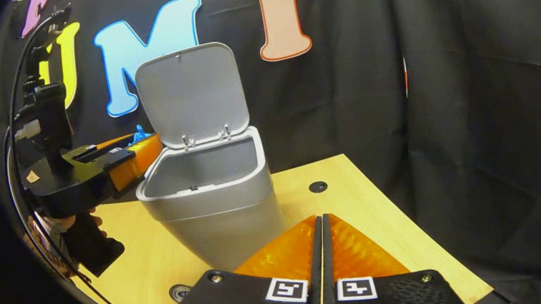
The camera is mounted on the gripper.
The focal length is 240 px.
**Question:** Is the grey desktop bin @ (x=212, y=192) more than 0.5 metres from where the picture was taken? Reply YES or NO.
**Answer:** NO

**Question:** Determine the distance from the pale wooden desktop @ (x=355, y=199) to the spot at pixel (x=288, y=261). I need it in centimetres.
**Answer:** 46.4 centimetres

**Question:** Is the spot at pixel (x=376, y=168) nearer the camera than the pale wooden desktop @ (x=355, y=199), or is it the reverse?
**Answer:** The pale wooden desktop @ (x=355, y=199)

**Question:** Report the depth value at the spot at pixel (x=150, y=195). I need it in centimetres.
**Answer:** 30.8 centimetres

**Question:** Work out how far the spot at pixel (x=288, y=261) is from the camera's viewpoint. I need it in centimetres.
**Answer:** 9.6 centimetres

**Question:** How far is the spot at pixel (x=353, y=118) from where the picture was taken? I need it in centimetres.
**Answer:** 63.1 centimetres

